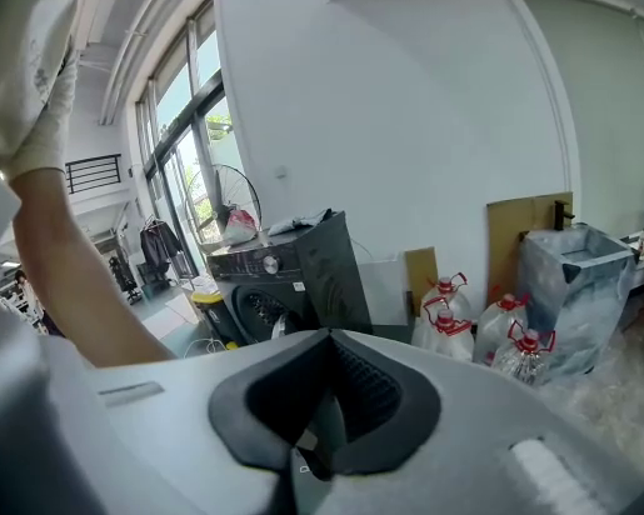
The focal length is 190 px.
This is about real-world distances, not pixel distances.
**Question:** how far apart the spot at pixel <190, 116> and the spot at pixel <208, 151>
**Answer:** 58.4 cm

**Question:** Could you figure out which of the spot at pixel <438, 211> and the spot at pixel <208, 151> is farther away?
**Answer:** the spot at pixel <208, 151>

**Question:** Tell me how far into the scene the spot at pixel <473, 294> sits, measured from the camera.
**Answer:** 103.7 cm

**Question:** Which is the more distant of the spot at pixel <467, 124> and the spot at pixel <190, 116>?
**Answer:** the spot at pixel <190, 116>

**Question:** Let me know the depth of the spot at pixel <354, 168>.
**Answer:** 107.7 cm

